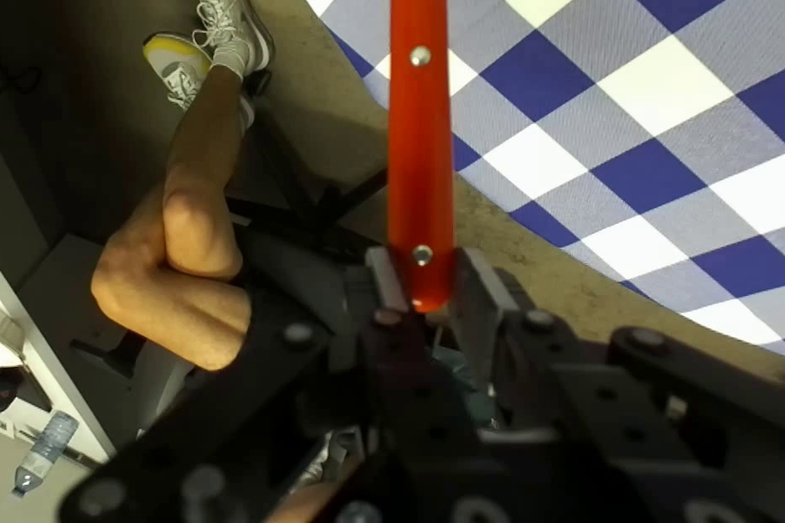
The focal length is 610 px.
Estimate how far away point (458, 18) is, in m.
0.32
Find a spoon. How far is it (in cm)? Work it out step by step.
Location: (419, 130)
Edge pixels: (389, 116), (450, 115)
Apparent span = √((450 − 389)² + (116 − 115)²) = 61 px
Actual span ≈ 1.6 cm
Distance = focal length × actual span / apparent span = 610 × 1.6 / 61 = 16.0 cm
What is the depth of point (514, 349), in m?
0.12
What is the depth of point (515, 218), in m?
0.41
